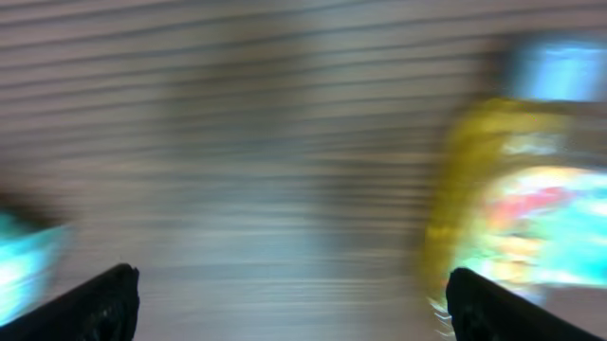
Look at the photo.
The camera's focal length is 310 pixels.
Question: On which side, left or right, of the fingers is the bottle located at (524, 184)? Answer in a sentence.
Answer: Relative to the end effector, the bottle located at (524, 184) falls on the right.

Question: Report the distance the bottle located at (524, 184) lies ahead of the fingertips along the gripper's heading. Answer in a sentence.
Answer: The along-axis distance from the fingertips to the bottle located at (524, 184) works out to 2.9 inches.

